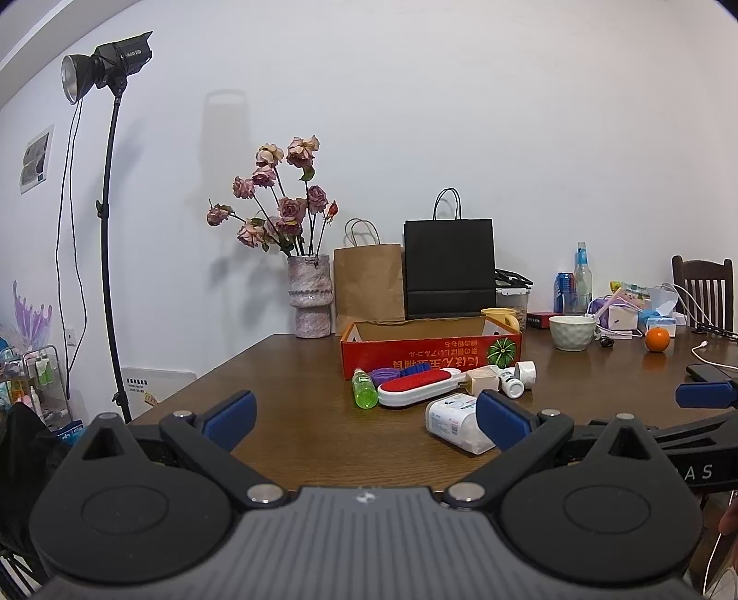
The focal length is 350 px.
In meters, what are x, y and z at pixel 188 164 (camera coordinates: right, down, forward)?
(-0.671, -0.538, 1.080)

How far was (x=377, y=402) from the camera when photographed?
0.50m

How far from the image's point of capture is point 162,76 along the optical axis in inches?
40.98

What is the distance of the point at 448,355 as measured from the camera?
0.59m

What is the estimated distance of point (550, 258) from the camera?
3.337ft

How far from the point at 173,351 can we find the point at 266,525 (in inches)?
53.08

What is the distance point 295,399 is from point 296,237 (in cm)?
56.7

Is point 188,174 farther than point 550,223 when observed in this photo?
Yes

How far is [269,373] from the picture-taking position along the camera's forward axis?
0.67 m

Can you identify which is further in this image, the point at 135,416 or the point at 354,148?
the point at 135,416

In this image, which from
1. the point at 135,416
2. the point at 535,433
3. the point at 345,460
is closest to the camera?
the point at 535,433

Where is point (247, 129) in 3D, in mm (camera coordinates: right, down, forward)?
(-427, -632, 1048)

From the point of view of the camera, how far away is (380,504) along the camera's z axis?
5.6 cm

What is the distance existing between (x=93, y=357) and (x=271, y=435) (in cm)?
141.9

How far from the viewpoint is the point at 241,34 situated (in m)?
1.00

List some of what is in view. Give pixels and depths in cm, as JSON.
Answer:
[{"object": "container", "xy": [455, 423], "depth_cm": 34.8}, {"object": "box", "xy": [431, 349], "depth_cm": 59.3}]

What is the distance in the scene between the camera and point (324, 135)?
40.59 inches

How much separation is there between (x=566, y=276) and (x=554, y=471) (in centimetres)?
109.6
